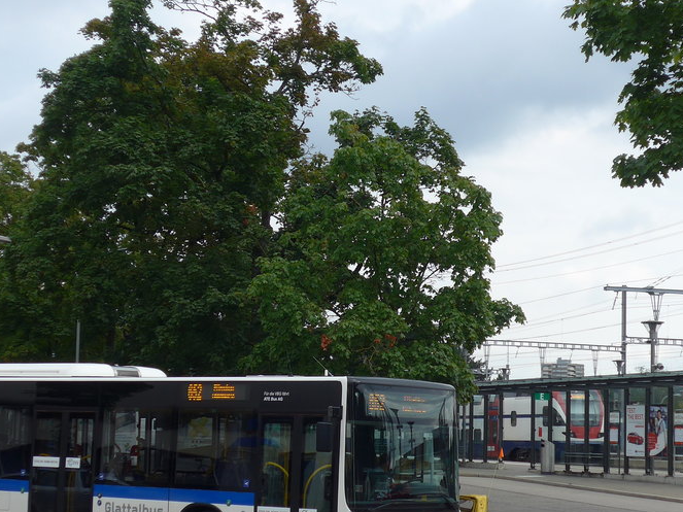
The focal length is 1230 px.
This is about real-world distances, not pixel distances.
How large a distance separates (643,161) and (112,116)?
1714 cm

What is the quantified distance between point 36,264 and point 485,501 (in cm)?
1190

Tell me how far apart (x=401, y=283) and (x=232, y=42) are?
8.61 m

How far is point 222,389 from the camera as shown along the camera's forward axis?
16.6 m

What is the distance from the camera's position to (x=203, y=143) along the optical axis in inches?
1037

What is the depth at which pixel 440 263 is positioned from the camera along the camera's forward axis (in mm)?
23726

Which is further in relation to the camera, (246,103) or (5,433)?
(246,103)

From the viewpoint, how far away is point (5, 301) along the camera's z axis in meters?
29.6

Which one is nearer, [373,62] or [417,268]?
[417,268]

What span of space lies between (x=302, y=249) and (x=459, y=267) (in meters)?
3.16

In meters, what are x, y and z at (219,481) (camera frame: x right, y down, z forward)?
(-1.60, 2.98, 16.30)

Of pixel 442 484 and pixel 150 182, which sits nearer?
pixel 442 484

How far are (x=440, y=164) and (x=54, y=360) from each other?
13111 millimetres

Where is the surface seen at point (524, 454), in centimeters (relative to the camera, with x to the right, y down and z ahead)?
(862, 935, 5755)

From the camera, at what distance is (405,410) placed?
15989 mm

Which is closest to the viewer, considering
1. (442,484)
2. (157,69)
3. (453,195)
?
(442,484)

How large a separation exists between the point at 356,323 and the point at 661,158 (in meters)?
11.0

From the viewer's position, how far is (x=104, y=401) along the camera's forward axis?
1777 cm

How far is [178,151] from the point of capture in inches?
1032

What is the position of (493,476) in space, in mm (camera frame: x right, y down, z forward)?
(5463, 7903, 43912)

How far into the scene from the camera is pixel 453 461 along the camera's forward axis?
16462mm

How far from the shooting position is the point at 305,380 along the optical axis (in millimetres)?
15948

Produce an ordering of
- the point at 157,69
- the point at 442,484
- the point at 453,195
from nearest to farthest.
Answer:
1. the point at 442,484
2. the point at 453,195
3. the point at 157,69
